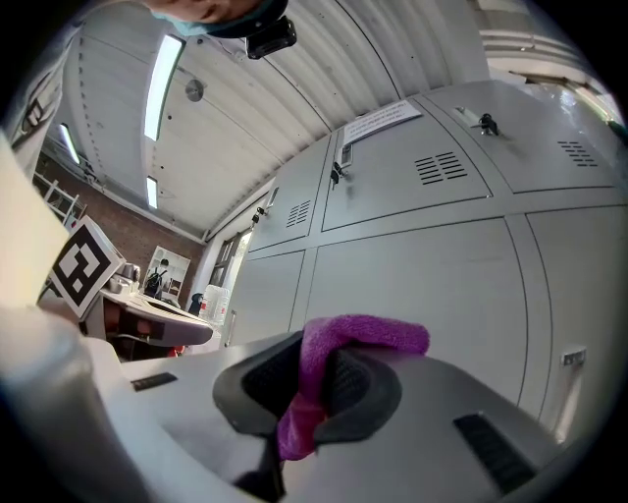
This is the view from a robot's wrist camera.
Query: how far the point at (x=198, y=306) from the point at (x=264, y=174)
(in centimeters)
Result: roughly 216 centimeters
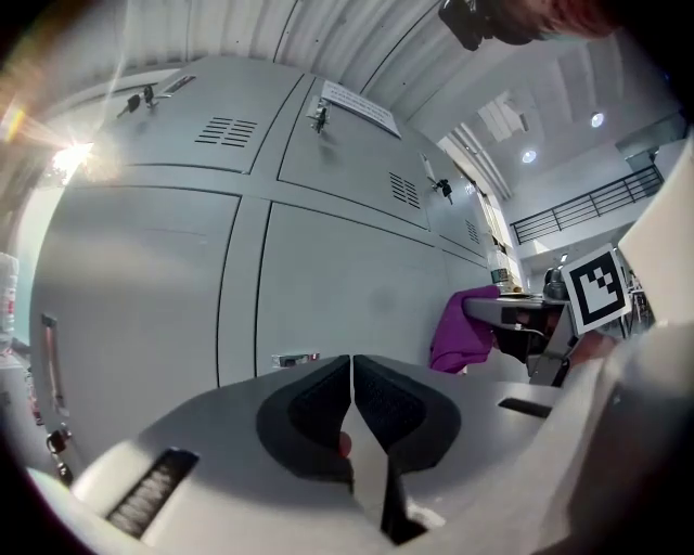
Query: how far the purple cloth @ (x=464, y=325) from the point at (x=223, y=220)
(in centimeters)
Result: roughly 30 centimeters
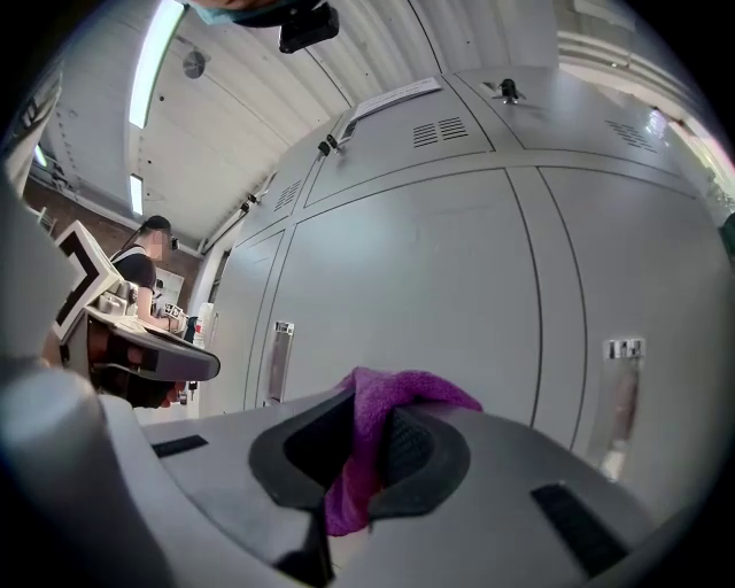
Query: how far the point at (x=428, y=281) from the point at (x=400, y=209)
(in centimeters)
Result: roughly 8 centimeters
